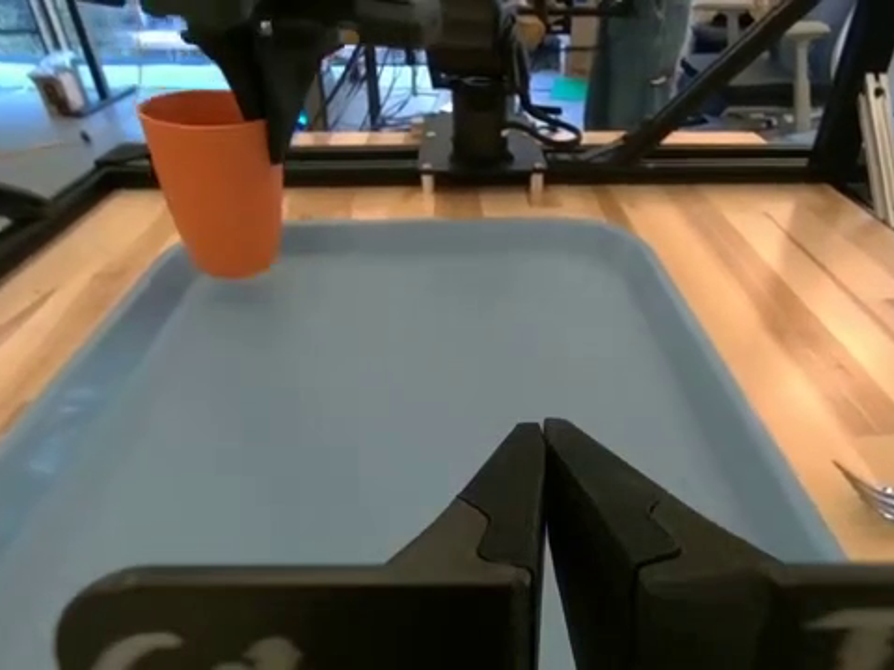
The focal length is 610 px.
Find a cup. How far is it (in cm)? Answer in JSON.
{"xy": [220, 177], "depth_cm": 34.4}
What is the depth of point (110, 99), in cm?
350.9
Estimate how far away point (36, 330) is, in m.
0.38
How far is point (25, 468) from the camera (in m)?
0.28
